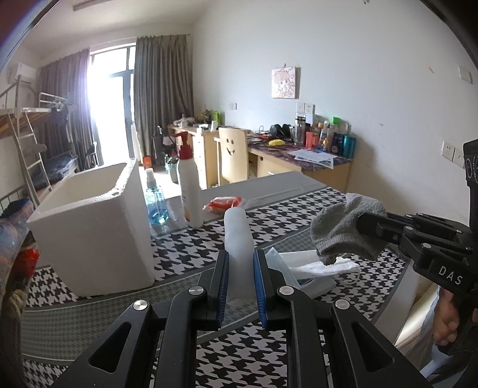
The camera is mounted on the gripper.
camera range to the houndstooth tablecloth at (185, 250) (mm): 324
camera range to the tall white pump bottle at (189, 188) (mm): 340
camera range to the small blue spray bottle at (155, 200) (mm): 362
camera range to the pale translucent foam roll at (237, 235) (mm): 141
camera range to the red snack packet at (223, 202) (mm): 432
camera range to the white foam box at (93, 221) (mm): 160
